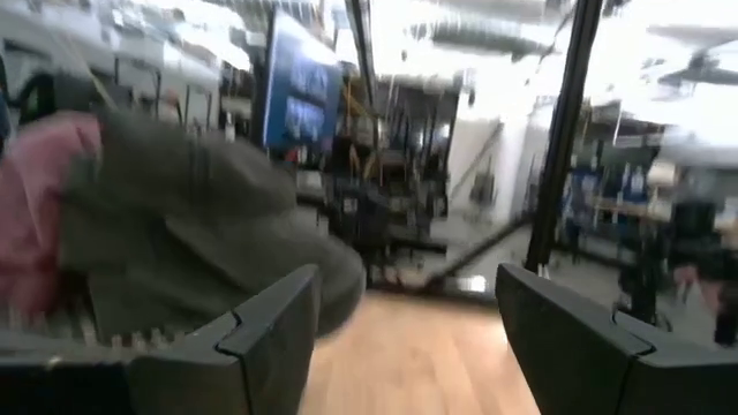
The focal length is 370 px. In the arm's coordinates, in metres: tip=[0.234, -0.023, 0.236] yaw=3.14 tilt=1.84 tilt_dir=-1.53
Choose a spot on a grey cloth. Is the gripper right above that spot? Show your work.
Grey cloth: pixel (186, 235)
Going straight down, the gripper lands: below the image
Error right in the image ≈ -0.133 m
Error up in the image ≈ 0.140 m
Image right, in the arm's axes = (cos(yaw), sin(yaw)) = (cos(3.14), sin(3.14)) = (-1.000, 0.002)
Image up, in the arm's axes = (-sin(yaw), cos(yaw)) = (-0.002, -1.000)
Move = error right * image right + error up * image up = -0.133 * (-1.000, 0.002) + 0.140 * (-0.002, -1.000) = (0.133, -0.140) m
Goal = tip + move = (0.234, -0.023) + (0.133, -0.140) = (0.367, -0.163) m
Distance to move = sqrt(0.133^2 + (-0.140)^2) = 0.193 m
Lined up (within 0.02 m)? 0.193 >= 0.02, so no
